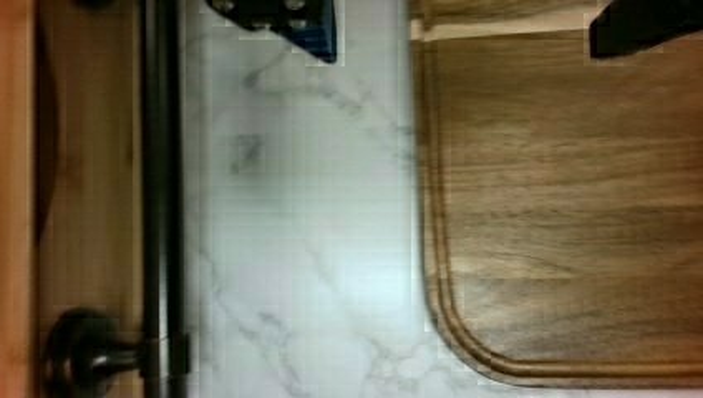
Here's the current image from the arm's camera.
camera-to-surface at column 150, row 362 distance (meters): 0.251
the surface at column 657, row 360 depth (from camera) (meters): 0.302
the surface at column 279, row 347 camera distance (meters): 0.337
